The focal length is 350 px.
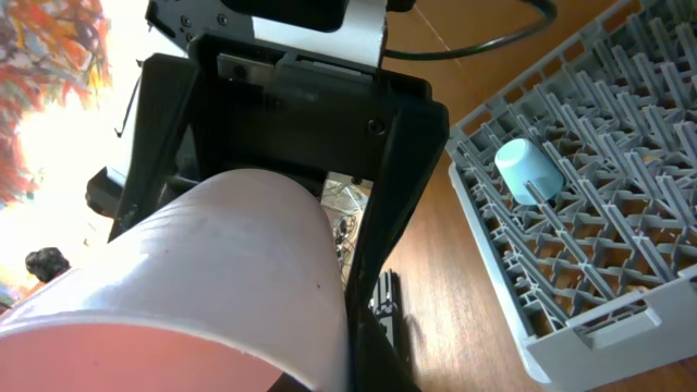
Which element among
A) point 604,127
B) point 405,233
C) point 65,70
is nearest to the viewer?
point 604,127

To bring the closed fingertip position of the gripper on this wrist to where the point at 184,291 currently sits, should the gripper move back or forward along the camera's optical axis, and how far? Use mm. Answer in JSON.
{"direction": "back", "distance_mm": 37}

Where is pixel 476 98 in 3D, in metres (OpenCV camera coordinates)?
(0.294, -0.217, 0.791)

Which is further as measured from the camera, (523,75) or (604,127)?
(523,75)

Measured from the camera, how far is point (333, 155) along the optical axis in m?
0.147

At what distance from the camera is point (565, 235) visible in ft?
1.295

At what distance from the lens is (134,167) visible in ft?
0.380

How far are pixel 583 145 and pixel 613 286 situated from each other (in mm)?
248

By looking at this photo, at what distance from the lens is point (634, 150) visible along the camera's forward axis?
474 millimetres

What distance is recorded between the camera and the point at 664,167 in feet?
1.404

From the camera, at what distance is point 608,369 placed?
34.4cm

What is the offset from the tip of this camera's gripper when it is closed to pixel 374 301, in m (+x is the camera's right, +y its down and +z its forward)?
(0.056, 0.172, 0.596)

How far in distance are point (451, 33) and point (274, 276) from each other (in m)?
0.833

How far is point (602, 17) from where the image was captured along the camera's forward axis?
0.602m

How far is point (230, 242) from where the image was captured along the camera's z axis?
7.8cm

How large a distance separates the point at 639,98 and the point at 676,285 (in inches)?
14.62

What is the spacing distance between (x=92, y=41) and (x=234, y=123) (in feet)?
8.675

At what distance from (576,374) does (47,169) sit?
3.060 meters

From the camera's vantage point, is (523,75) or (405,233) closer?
(523,75)

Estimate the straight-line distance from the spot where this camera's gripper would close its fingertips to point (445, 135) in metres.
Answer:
0.076

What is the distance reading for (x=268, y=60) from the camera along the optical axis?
5.59 inches

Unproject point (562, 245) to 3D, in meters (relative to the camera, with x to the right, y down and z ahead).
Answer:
(0.296, 0.069, 0.477)

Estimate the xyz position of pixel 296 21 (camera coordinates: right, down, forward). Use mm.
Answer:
(-17, -61, 124)

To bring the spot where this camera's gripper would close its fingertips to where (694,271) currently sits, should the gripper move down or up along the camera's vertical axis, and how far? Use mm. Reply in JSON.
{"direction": "down", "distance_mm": 26}

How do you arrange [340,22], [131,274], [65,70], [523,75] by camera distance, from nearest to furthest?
[131,274], [340,22], [523,75], [65,70]

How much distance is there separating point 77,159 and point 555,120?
278.9 centimetres

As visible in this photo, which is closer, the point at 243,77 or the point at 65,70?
the point at 243,77
